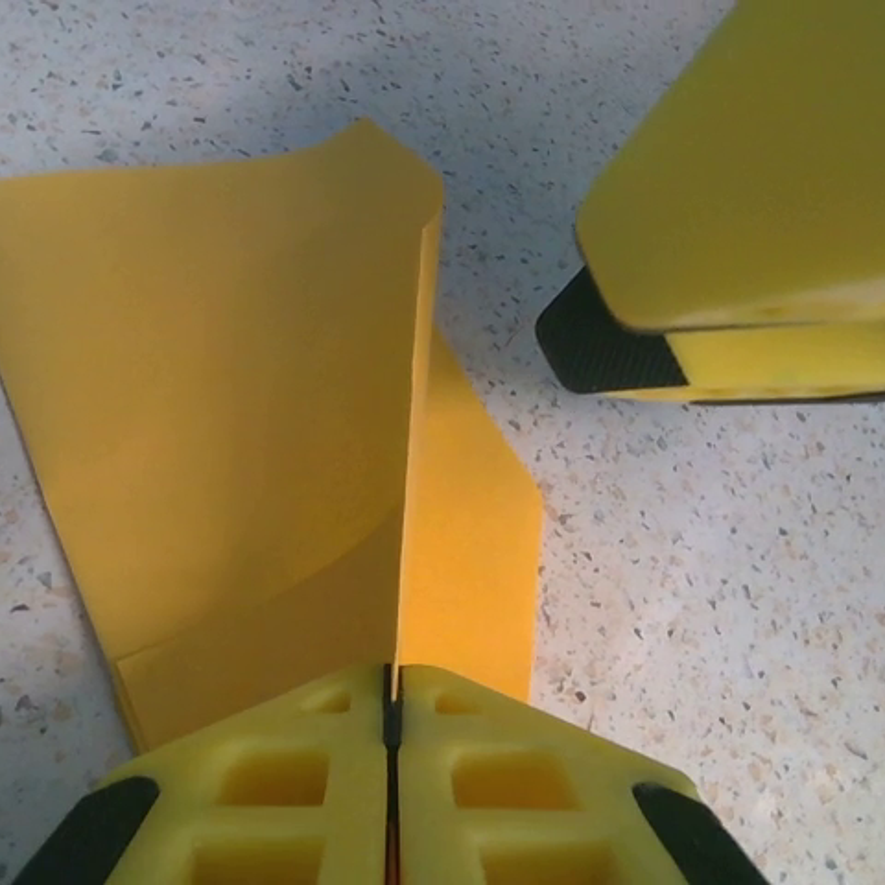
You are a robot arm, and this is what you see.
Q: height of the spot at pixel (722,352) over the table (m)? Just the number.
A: 0.050
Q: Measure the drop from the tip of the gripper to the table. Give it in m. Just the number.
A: 0.030
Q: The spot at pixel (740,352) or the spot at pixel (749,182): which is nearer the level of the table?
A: spot at pixel (740,352)
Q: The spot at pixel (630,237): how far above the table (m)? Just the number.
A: 0.080
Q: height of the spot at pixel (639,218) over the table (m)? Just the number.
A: 0.082
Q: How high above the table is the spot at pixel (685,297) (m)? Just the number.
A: 0.081
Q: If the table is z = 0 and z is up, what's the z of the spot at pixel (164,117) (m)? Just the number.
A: 0.000
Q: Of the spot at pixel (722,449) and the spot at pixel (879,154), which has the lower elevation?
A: spot at pixel (722,449)
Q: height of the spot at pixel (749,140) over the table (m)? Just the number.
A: 0.094
